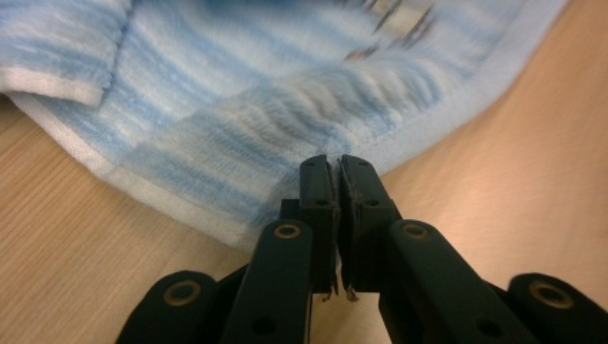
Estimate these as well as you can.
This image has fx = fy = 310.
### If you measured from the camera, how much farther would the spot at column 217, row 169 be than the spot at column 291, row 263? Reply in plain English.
4.4cm farther.

